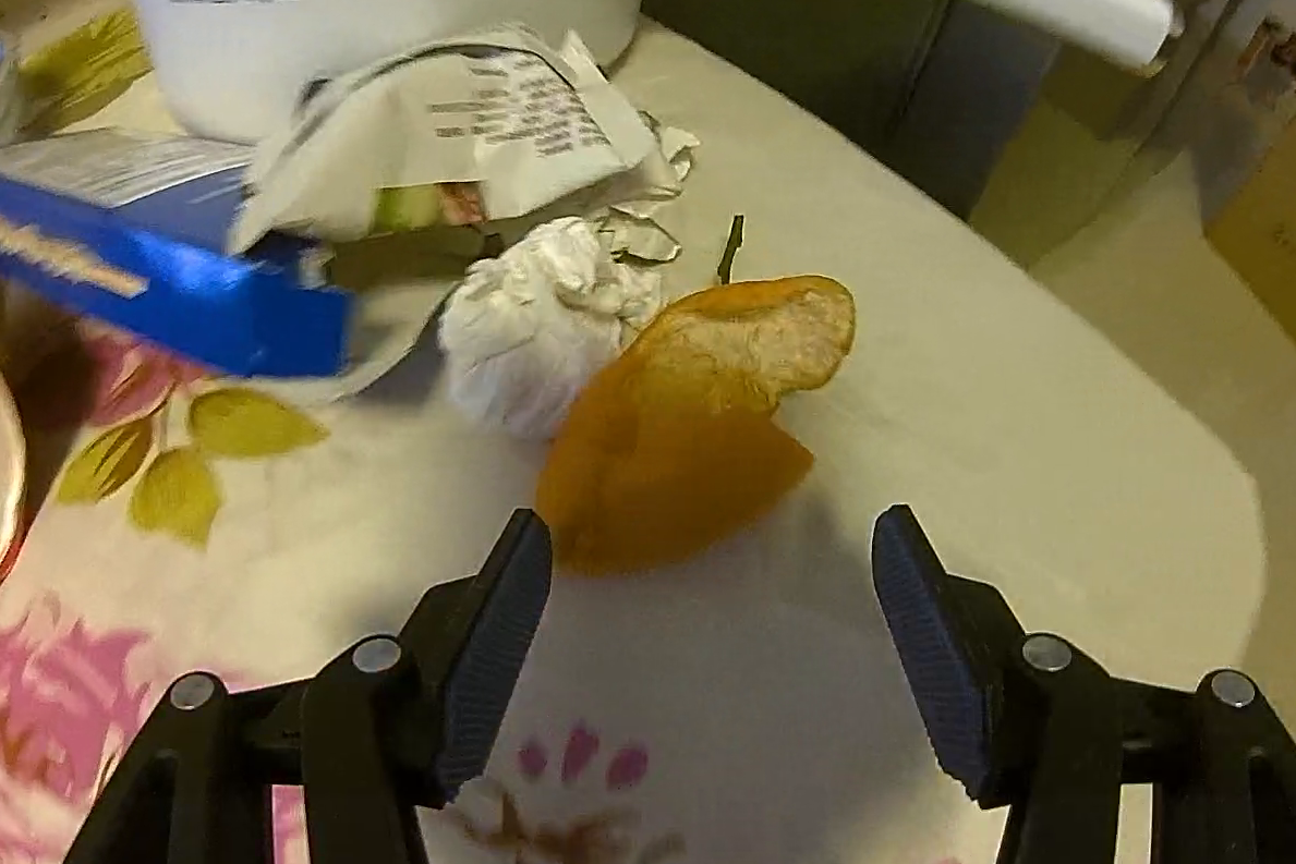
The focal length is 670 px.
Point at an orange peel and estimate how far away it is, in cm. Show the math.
Pixel: (694, 422)
Endpoints: (627, 348), (778, 503)
Span in pixels = sqrt((778 - 627)^2 + (503 - 348)^2) = 216 px
Physical span: about 4.6 cm
Distance = focal length * physical span / span in pixels = 670 * 4.6 / 216 = 14.3 cm
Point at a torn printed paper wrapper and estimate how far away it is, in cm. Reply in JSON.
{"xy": [465, 128], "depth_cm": 13.4}
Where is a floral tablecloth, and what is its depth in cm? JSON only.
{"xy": [945, 400], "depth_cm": 18.4}
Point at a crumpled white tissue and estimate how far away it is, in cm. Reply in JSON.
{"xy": [542, 324], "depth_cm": 13.6}
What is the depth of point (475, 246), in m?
0.144
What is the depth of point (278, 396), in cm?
14.7
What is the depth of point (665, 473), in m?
0.132
